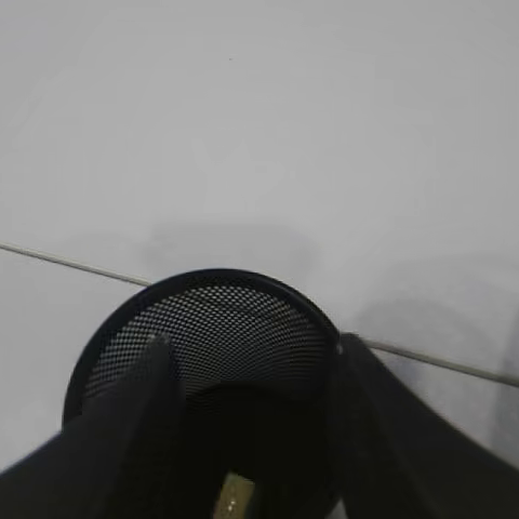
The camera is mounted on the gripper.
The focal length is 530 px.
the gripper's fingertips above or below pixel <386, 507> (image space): above
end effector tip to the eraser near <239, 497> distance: 115 millimetres
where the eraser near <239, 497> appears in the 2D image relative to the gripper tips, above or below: below
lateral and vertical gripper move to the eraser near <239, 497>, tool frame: left: 4 millimetres, down: 105 millimetres
